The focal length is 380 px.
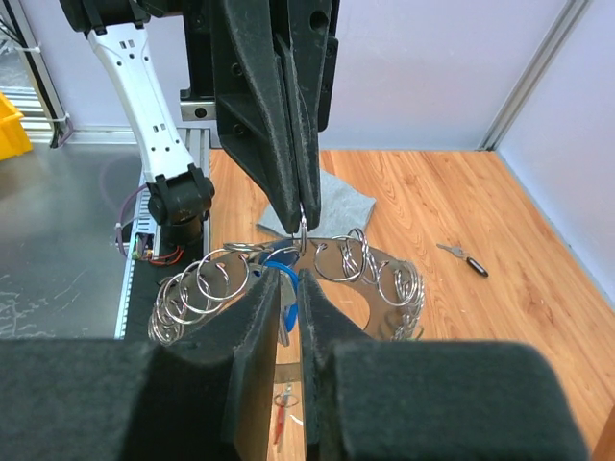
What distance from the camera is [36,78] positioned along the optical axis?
26.49 inches

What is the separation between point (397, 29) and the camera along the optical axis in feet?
2.408

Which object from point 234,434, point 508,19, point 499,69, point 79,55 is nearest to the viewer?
point 234,434

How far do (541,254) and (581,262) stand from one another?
0.275ft

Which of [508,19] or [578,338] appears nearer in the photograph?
[578,338]

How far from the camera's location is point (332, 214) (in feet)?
2.282

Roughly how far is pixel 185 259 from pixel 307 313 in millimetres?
545

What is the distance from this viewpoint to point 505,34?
2.548 feet

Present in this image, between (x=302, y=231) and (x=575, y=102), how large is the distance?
0.870m

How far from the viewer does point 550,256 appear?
74.0cm

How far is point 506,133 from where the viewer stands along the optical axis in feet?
3.107

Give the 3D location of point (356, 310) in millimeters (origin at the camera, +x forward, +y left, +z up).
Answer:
(586, -80, -129)

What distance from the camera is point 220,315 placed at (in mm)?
95

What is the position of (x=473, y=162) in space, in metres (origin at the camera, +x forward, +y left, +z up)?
(0.910, -0.412, 0.160)

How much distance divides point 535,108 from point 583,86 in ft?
0.391

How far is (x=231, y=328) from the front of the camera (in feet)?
0.279

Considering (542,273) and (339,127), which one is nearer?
(542,273)

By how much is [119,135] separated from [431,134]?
2.413ft

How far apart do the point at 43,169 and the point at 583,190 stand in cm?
105.8

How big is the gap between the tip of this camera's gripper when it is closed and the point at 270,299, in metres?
0.038

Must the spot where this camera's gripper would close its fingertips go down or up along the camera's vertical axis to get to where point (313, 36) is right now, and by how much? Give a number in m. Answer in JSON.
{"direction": "up", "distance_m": 0.095}

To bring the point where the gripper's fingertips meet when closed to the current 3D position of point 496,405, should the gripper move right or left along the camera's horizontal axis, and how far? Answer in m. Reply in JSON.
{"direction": "right", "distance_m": 0.022}

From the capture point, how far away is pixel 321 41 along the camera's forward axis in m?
0.148

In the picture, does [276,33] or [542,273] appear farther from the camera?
[542,273]

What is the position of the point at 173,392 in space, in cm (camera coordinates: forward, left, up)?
(4.2, 1.5, -1.8)

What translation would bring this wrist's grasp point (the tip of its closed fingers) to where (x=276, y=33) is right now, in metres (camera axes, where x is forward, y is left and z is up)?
(0.001, 0.005, 0.098)

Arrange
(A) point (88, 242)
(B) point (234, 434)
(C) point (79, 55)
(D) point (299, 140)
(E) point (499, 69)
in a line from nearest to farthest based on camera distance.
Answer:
(B) point (234, 434) → (D) point (299, 140) → (A) point (88, 242) → (C) point (79, 55) → (E) point (499, 69)
